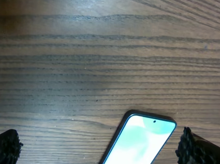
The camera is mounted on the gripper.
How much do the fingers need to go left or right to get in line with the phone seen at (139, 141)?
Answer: Right 0.048 meters.
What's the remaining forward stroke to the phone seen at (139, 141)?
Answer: 0.085 meters.
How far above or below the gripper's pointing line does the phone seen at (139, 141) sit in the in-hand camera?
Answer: Down 0.090 meters.
